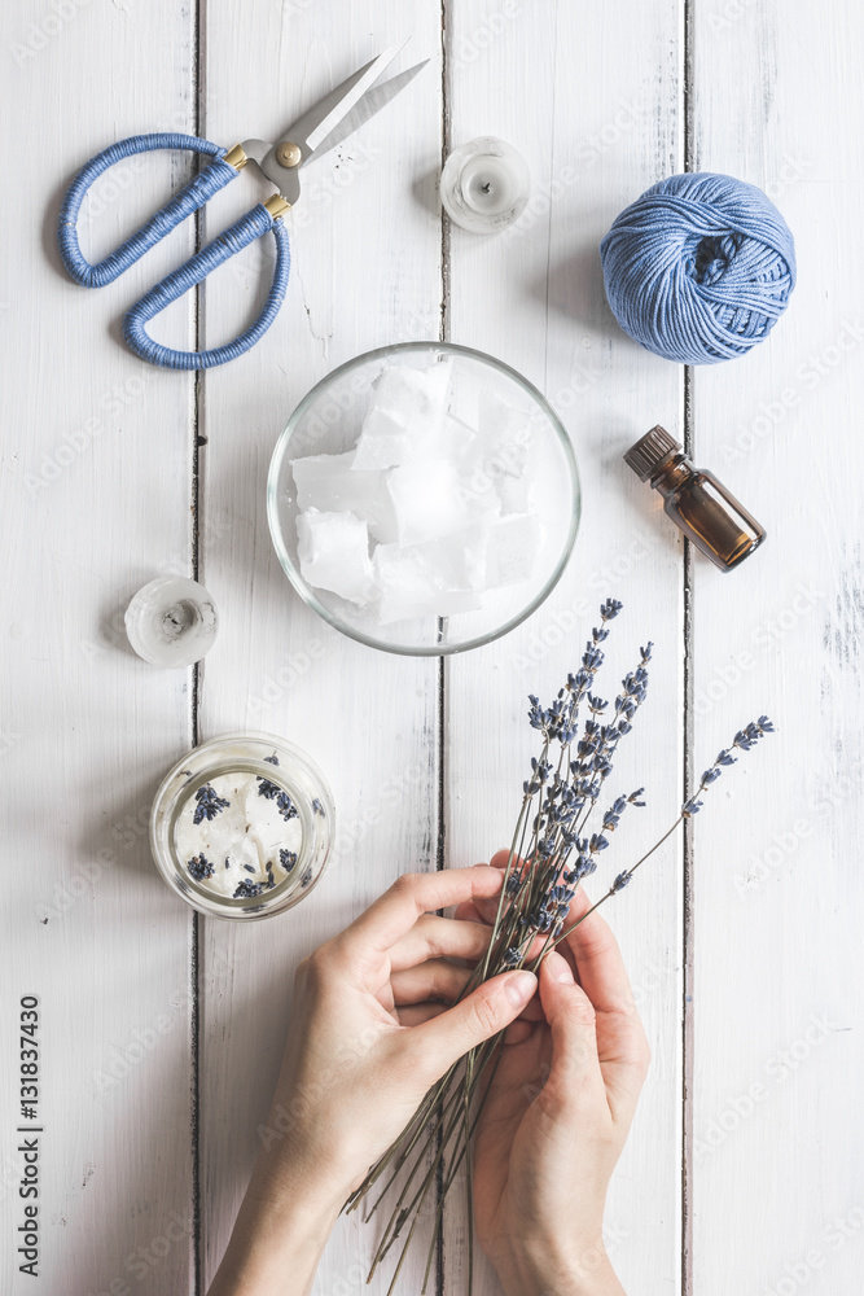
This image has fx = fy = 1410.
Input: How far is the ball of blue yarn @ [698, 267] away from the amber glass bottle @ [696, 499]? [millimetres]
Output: The distance from the ball of blue yarn @ [698, 267] to the amber glass bottle @ [696, 499] is 92 mm.
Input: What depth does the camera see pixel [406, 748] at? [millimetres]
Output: Pixel [406, 748] lies at roughly 597 mm from the camera.
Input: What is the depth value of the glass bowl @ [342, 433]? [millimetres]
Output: The depth of the glass bowl @ [342, 433] is 575 mm.
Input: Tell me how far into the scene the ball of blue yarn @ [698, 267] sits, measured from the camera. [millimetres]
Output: The camera sees the ball of blue yarn @ [698, 267] at a depth of 553 mm.
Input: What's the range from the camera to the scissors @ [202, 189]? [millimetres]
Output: From the viewpoint of this photo, the scissors @ [202, 189] is 580 mm away.
